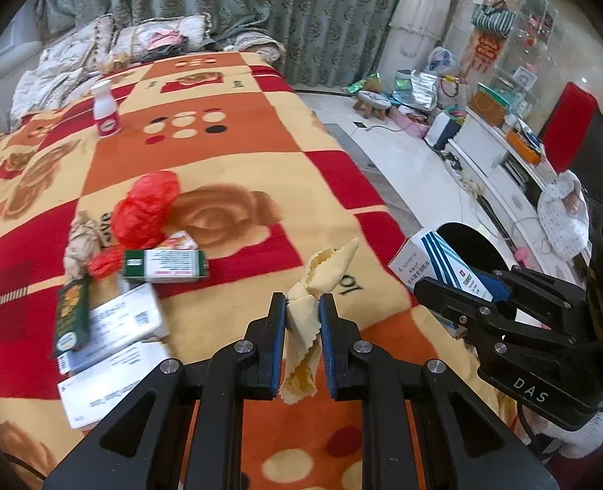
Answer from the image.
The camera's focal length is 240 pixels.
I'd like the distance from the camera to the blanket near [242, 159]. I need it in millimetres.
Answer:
around 306 millimetres
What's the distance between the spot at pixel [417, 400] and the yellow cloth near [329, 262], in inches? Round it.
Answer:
around 3 inches
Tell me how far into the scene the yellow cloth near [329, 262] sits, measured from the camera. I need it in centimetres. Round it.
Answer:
around 13 centimetres
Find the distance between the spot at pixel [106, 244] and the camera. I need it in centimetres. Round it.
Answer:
around 19 centimetres
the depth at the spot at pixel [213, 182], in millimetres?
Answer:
around 274 millimetres
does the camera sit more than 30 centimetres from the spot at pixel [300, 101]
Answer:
yes
